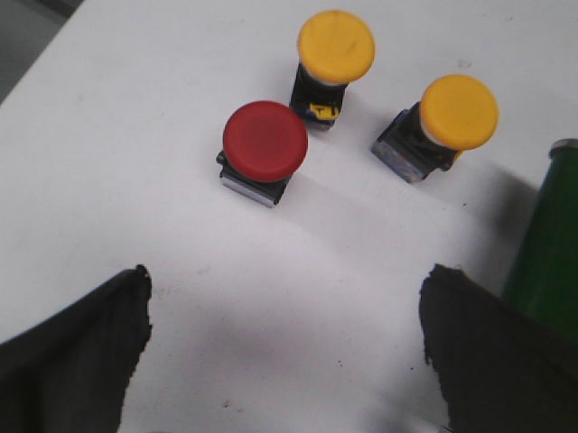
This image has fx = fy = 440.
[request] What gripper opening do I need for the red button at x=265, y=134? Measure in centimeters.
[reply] Looks like 3.7 cm.
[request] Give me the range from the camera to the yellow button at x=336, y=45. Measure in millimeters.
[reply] Close to 210 mm.
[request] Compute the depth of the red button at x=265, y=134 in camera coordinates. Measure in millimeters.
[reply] Approximately 196 mm.
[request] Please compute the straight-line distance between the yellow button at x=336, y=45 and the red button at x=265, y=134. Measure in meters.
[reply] About 0.057 m.
